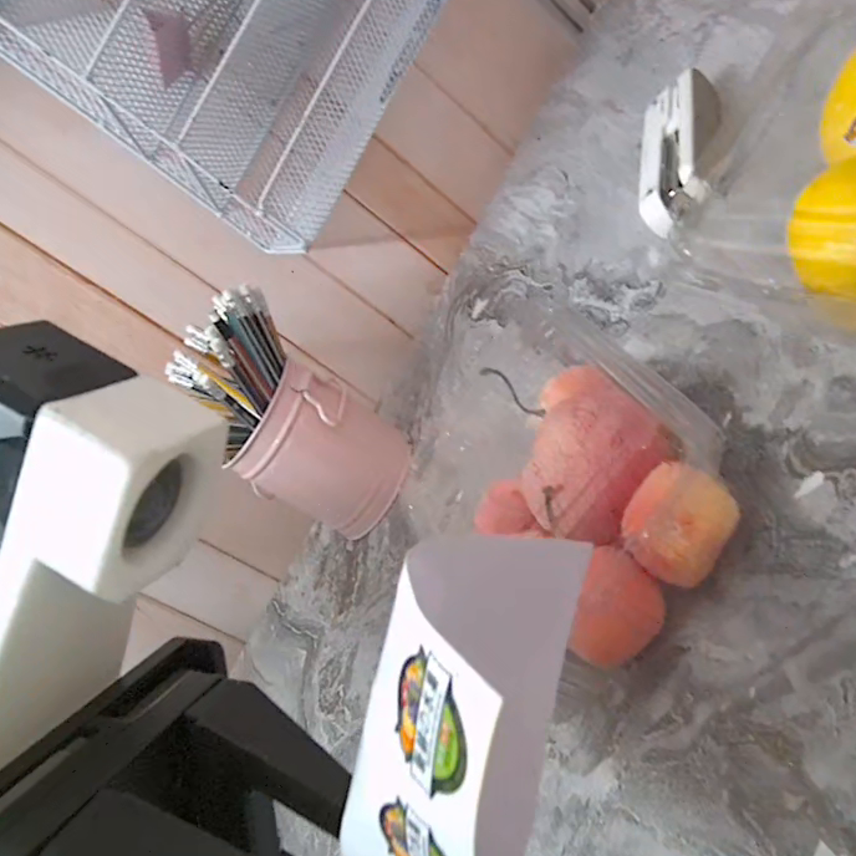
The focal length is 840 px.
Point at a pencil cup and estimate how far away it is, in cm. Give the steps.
Position in the image: (320, 459)
Endpoints: (264, 418), (397, 492)
Span in the image = √((397 − 264)² + (492 − 418)²) = 152 px
Actual span ≈ 11.0 cm
Distance = focal length × actual span / span in the image = 840 × 11.0 / 152 = 60.8 cm
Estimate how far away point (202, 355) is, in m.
0.562
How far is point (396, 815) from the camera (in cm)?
14.2
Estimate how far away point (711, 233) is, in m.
0.459
